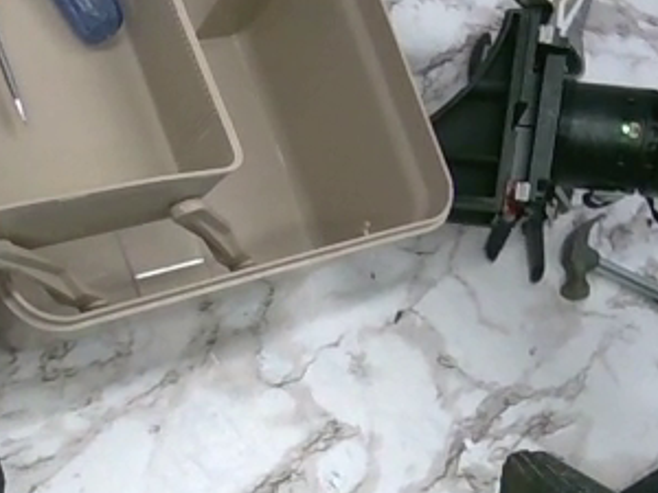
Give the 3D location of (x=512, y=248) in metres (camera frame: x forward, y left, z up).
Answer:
(0.573, -0.119, -0.003)

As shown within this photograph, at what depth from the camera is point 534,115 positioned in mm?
454

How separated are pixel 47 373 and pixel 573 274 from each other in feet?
1.145

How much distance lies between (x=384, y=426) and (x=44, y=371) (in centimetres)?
19.1

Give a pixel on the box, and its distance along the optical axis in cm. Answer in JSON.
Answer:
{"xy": [305, 115], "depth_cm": 48.5}

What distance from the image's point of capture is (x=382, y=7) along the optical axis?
0.430 metres

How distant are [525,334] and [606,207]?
13.2 cm

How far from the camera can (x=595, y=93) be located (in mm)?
464

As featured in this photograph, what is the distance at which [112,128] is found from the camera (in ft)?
1.067

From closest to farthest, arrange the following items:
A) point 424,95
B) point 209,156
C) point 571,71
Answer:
point 209,156
point 571,71
point 424,95

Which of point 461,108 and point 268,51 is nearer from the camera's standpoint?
point 461,108

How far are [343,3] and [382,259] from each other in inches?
5.90

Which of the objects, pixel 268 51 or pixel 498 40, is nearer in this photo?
pixel 498 40

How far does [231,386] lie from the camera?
447 millimetres

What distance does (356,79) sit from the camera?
1.471 feet

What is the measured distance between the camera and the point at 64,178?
309 millimetres

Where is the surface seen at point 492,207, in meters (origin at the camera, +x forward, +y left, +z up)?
(0.456, -0.084, 0.019)

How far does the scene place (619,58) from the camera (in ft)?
2.247
